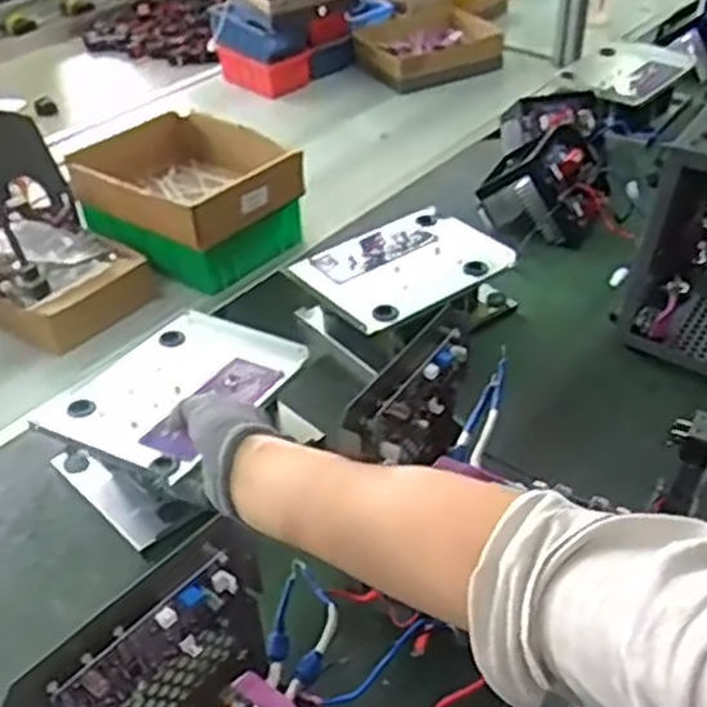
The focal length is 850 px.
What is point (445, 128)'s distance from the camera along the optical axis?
124.7 centimetres

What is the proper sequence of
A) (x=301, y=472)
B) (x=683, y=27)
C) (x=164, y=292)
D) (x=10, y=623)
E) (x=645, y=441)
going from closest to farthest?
(x=301, y=472), (x=10, y=623), (x=645, y=441), (x=164, y=292), (x=683, y=27)

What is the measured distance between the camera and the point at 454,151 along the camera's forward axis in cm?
124.6

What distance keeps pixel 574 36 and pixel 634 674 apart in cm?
128.9

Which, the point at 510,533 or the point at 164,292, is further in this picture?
the point at 164,292

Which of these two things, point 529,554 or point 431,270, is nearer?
point 529,554

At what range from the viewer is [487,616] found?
39.1 cm

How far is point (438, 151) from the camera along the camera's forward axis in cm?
125.6

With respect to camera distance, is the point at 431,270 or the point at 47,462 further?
the point at 431,270

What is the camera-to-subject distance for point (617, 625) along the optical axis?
13.11 inches

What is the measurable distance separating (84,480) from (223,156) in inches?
19.46

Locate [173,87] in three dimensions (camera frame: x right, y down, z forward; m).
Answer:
(-0.347, -0.508, 1.770)

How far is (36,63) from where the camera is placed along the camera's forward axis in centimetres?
187.7

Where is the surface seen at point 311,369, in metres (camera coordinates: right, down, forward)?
(-0.043, 0.019, 0.887)

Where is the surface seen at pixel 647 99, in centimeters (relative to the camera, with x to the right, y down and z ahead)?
(40.8, -34.4, 121.5)

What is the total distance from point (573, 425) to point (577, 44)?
0.839 meters

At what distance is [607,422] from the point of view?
2.688 ft

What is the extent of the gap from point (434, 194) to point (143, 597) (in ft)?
3.024

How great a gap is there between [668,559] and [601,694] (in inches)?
2.58

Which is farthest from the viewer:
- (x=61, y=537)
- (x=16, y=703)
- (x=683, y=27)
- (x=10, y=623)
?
(x=683, y=27)

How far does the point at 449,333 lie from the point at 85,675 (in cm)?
32.7

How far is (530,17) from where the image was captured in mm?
1576

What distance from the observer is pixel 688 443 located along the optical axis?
0.506 m
